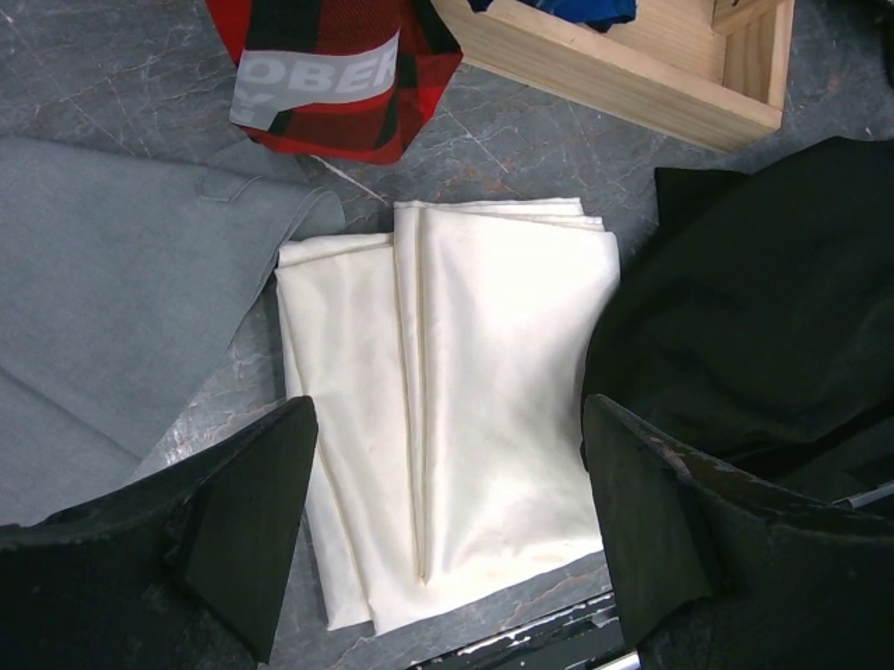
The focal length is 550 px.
[request] Quick one: fingertip distance to the cream cloth at (436, 342)?
[reply] About 0.180 m
[request] Would the hand remain short of the black fabric at (743, 335) following a 0.3 m forward move along its axis? Yes or no?
[reply] No
[request] How far to the side of the end effector does the black fabric at (743, 335) lie?
[reply] 0.199 m right
